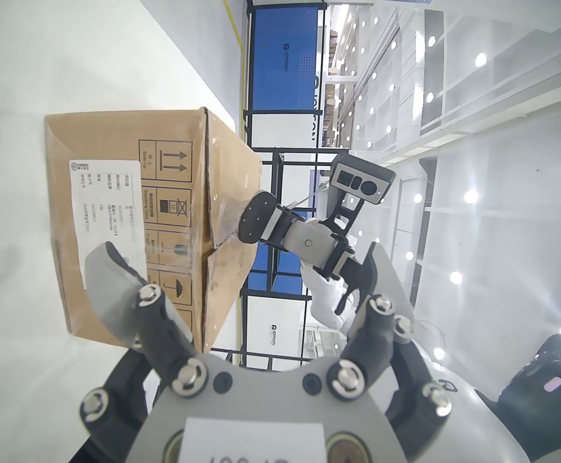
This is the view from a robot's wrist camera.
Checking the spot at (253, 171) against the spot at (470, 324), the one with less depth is the spot at (253, 171).
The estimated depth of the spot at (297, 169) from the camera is 299 cm.
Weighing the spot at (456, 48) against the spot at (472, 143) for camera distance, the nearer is the spot at (456, 48).
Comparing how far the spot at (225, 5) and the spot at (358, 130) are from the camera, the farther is the spot at (358, 130).
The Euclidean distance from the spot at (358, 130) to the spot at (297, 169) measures 340 cm.
